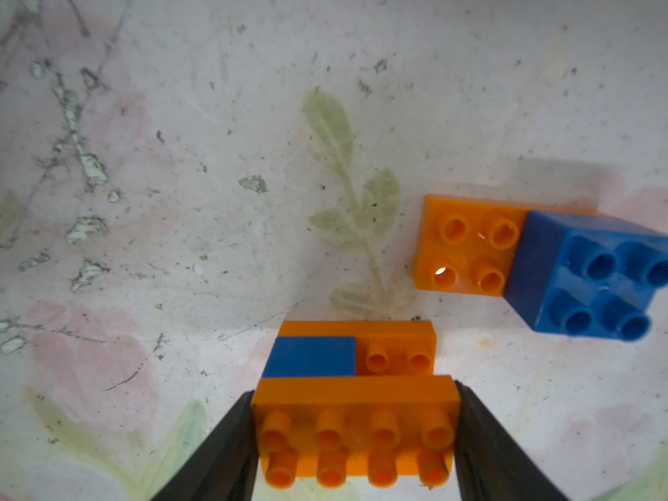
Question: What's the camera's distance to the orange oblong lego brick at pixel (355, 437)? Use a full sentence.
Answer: The orange oblong lego brick at pixel (355, 437) lies at roughly 3.3 in from the camera.

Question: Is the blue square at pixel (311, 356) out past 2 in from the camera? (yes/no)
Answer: yes

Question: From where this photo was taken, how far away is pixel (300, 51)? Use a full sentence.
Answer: The camera depth at pixel (300, 51) is 3.4 in.

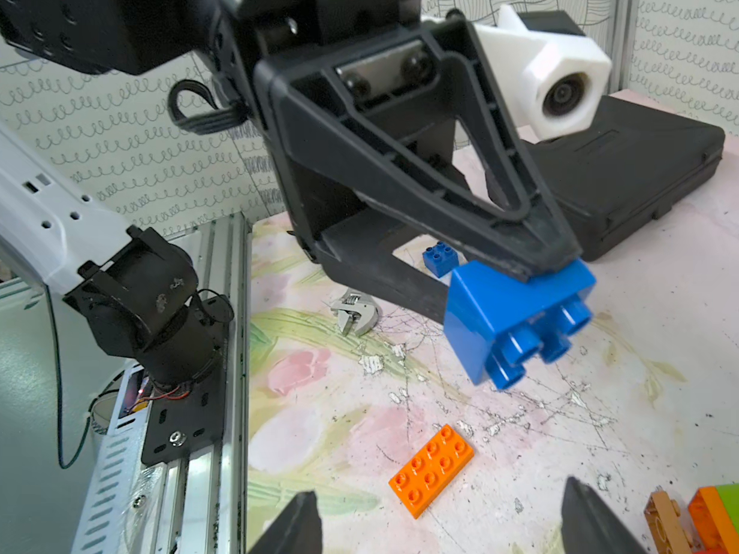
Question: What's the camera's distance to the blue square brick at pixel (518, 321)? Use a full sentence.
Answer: The blue square brick at pixel (518, 321) lies at roughly 3.7 in from the camera.

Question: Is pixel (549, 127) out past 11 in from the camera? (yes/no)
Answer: no

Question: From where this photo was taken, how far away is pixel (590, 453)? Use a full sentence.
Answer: The camera depth at pixel (590, 453) is 11.2 in.

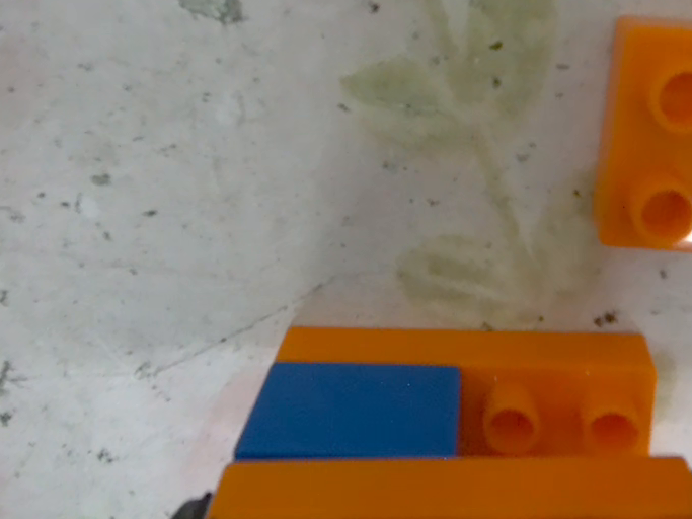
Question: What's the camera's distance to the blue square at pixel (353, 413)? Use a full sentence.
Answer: The blue square at pixel (353, 413) lies at roughly 4.3 in from the camera.

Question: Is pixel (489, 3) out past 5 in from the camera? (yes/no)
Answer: no

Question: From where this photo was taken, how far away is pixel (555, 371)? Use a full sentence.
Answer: The camera depth at pixel (555, 371) is 4.3 in.

